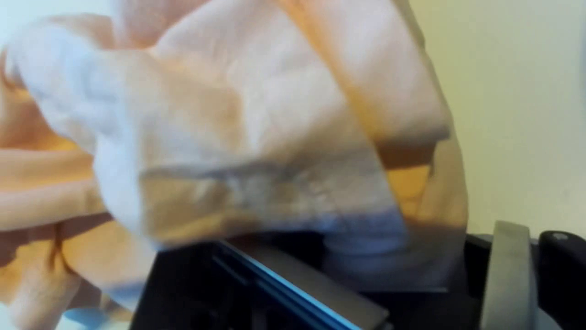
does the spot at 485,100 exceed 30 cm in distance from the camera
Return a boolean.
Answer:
False
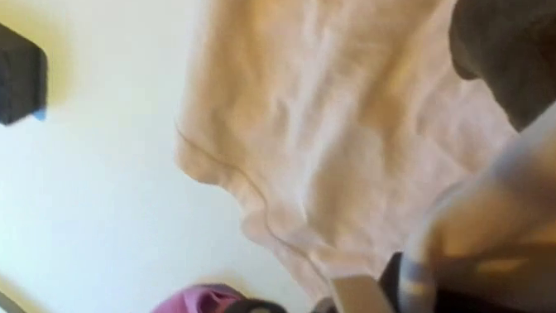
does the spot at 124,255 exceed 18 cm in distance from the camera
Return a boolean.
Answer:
True
